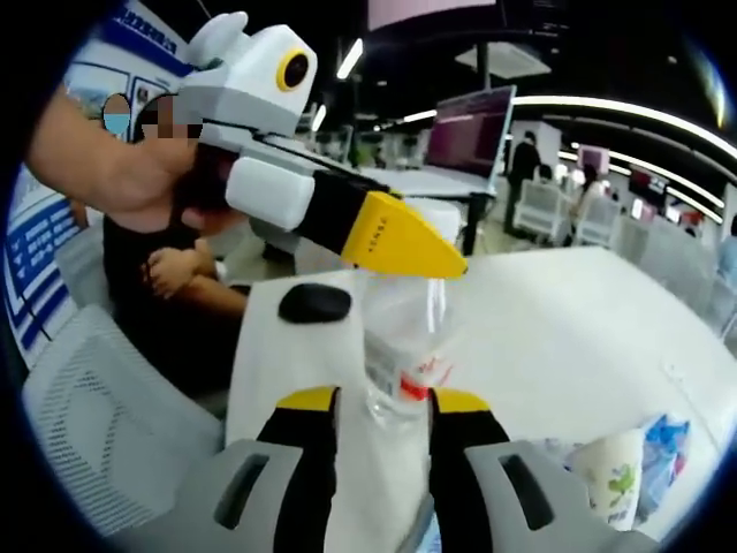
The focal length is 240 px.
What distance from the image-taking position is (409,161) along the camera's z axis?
4.358 m

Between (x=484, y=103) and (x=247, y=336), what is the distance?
0.631m

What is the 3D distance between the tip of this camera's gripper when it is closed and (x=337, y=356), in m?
0.140

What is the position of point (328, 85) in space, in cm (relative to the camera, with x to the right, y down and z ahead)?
(-85.9, -329.7, 309.8)

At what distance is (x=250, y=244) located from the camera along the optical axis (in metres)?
2.413

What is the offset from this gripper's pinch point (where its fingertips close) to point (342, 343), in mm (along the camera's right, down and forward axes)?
(-54, 17, 144)

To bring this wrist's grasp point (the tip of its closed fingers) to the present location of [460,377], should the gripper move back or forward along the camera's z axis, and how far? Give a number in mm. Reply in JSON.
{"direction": "forward", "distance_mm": 100}

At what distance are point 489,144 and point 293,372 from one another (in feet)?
1.683

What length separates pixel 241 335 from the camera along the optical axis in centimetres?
26.9

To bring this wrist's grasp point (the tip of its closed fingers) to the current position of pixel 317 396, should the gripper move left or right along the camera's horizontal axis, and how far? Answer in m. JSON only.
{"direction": "left", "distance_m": 0.038}

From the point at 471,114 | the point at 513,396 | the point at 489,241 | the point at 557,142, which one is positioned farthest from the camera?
the point at 557,142

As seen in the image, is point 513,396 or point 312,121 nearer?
point 513,396

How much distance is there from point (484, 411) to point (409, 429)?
127mm

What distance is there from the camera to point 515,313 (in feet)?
1.059

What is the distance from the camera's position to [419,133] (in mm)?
4105

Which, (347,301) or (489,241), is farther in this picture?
(489,241)

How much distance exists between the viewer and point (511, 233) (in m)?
3.012

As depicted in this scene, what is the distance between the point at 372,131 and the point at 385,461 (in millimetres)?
5000

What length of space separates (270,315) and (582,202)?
2.904 meters

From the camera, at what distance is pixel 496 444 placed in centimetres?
5.6

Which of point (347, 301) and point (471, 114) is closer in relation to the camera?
point (347, 301)

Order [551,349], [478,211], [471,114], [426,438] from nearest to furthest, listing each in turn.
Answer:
[426,438]
[551,349]
[471,114]
[478,211]

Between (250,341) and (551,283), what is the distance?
0.529 meters

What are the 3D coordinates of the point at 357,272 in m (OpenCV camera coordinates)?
(-0.038, -0.014, 0.425)

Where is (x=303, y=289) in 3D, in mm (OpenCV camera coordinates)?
(-104, 13, 324)

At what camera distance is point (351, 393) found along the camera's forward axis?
0.211m

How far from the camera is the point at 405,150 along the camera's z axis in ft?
13.996
